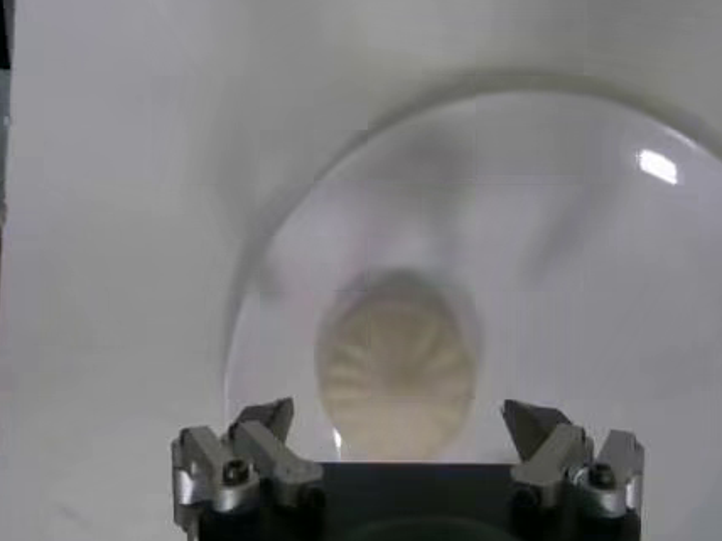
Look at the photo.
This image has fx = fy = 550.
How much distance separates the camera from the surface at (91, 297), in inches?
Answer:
roughly 11.5 inches
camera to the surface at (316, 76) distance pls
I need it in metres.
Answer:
roughly 0.294 metres
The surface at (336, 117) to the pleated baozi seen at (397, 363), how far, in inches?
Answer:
roughly 5.3 inches
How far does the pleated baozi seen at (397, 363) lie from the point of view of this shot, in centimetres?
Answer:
roughly 29.1 centimetres
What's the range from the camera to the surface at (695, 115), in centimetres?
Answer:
roughly 29.9 centimetres
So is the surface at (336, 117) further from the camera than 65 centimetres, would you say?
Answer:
no
